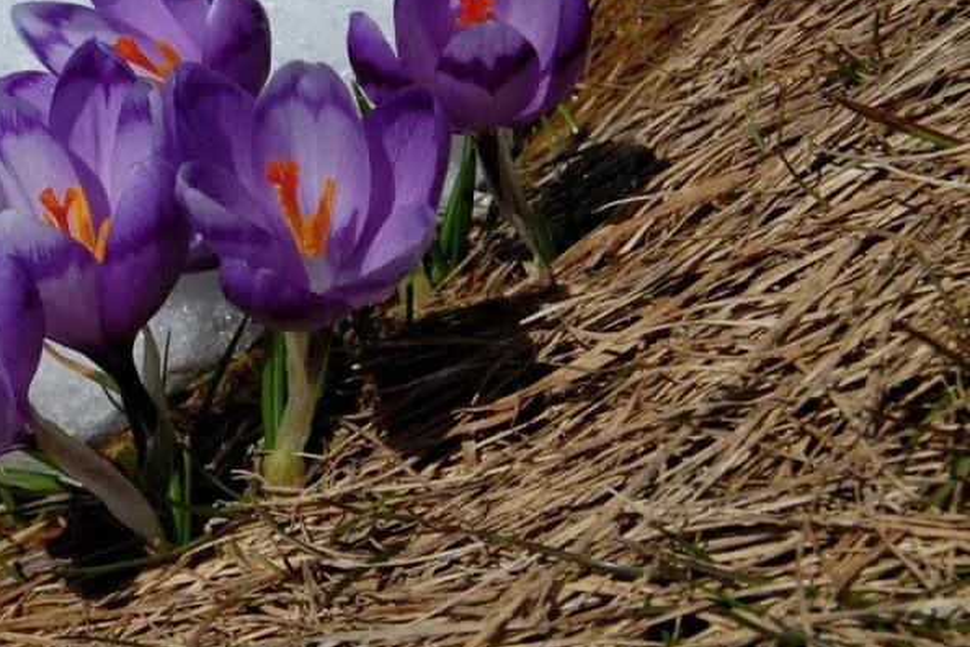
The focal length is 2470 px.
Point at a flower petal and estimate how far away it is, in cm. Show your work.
Position in the image: (142, 250)
Endpoints: (123, 340), (160, 160)
Size in the image = √((160 − 123)² + (340 − 160)²) = 184 px
Real size ≈ 3.0 cm
Distance from the camera = focal length × real size / size in the image = 2470 × 3.0 / 184 = 40.3 cm
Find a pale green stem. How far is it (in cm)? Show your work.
Position in the image: (296, 409)
Endpoints: (281, 487), (314, 330)
Size in the image = √((314 − 281)² + (487 − 330)²) = 160 px
Real size ≈ 2.9 cm
Distance from the camera = focal length × real size / size in the image = 2470 × 2.9 / 160 = 44.8 cm
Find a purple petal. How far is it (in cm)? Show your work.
Position in the image: (312, 144)
Endpoints: (284, 66), (347, 236)
Size in the image = √((347 − 284)² + (236 − 66)²) = 181 px
Real size ≈ 3.1 cm
Distance from the camera = focal length × real size / size in the image = 2470 × 3.1 / 181 = 42.3 cm
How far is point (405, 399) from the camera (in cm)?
46.0
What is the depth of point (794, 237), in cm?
44.3
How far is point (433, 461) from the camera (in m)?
0.447
